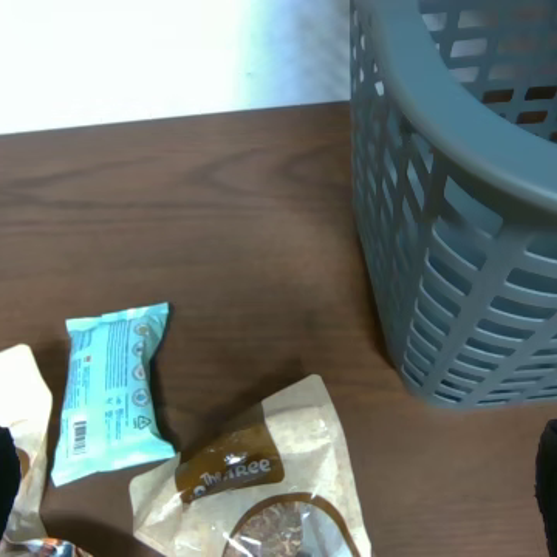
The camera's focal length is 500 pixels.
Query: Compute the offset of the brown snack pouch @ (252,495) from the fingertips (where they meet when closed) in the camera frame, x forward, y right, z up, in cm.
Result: (20.9, 0.0, -9.8)
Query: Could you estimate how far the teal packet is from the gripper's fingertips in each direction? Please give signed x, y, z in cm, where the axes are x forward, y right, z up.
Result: (24.9, -9.6, -7.7)
